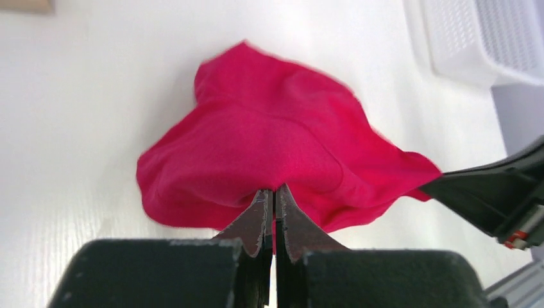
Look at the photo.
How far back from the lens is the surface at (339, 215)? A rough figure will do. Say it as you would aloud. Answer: twenty-four centimetres
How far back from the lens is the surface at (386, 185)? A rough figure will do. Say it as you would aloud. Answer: twenty-six centimetres
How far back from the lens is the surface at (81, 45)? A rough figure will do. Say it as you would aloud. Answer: twenty-seven centimetres
